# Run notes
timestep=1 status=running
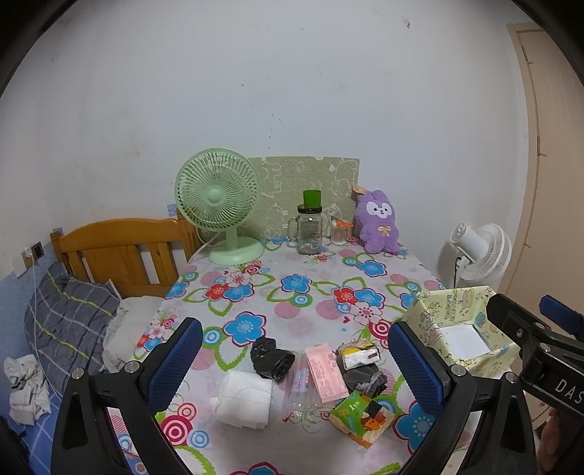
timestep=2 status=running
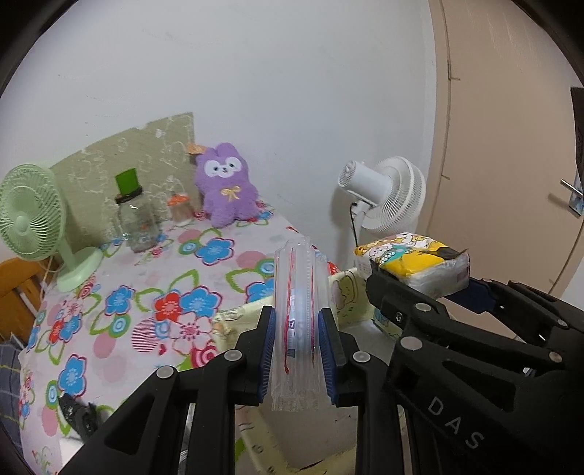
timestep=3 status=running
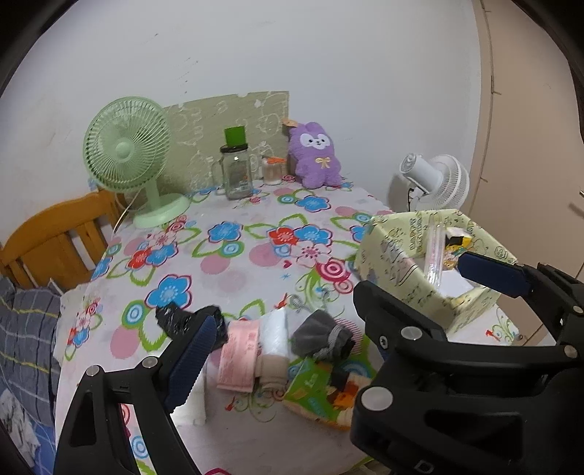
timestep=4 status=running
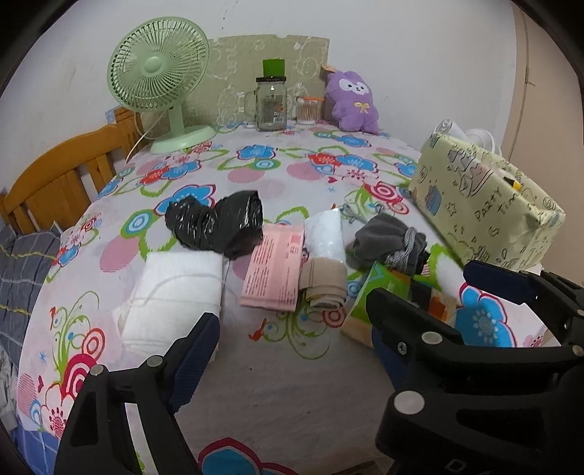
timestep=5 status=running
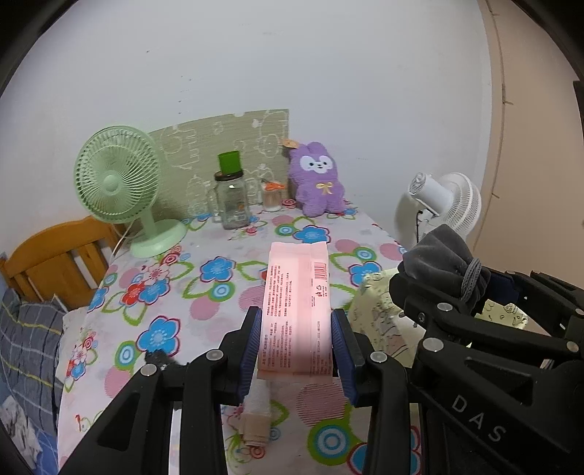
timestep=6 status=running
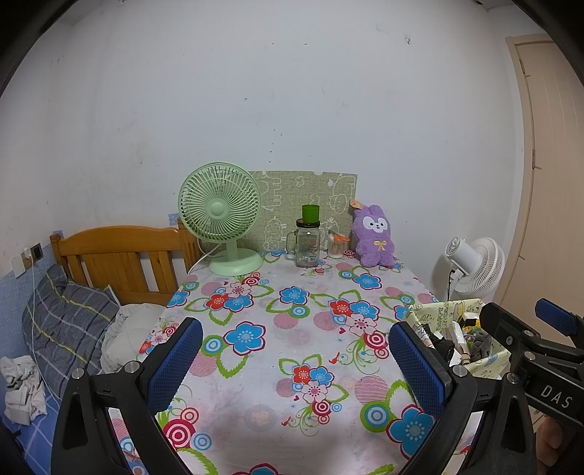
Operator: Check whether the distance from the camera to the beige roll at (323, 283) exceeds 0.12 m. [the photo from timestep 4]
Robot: Yes.
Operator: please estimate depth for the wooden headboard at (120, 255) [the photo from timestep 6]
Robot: Somewhere near 0.741 m.
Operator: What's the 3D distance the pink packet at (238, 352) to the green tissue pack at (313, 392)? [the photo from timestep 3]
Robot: Around 0.095 m, point to point.
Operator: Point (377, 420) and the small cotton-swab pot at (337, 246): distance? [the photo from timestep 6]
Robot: Estimated: 0.568 m.
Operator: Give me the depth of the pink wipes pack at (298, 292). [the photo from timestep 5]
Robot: Estimated at 0.128 m.
